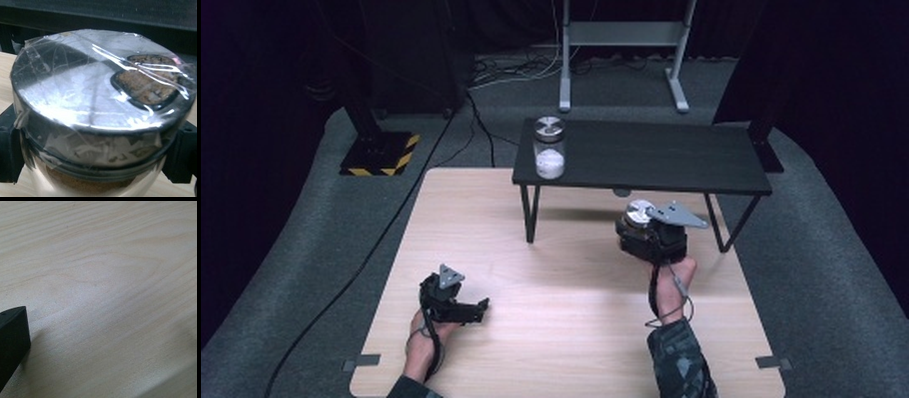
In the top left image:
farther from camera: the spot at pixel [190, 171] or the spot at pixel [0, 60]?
spot at pixel [0, 60]
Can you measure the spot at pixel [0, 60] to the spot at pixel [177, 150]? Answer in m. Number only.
0.516
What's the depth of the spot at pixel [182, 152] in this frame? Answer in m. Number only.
0.081
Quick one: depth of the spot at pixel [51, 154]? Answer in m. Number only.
0.059
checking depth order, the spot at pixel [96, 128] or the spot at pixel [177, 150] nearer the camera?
spot at pixel [96, 128]
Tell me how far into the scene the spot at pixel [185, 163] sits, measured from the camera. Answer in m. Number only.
0.083
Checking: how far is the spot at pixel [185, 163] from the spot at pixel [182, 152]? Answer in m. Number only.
0.006
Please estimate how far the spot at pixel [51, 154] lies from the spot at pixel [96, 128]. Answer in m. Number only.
0.020
